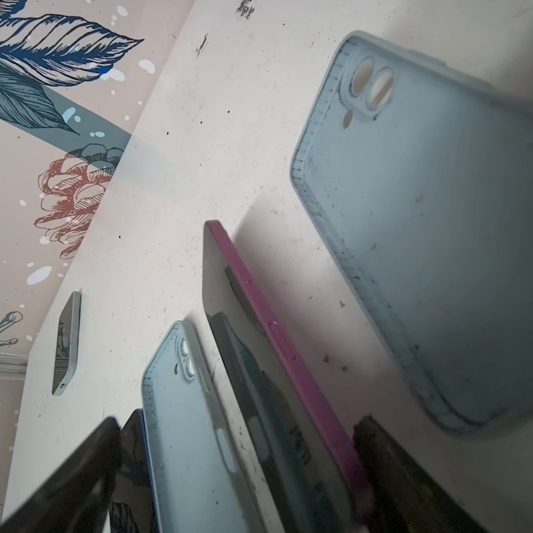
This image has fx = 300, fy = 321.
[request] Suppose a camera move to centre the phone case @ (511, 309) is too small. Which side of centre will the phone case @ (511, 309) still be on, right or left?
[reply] right
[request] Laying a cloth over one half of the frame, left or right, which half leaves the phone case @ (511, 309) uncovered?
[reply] left
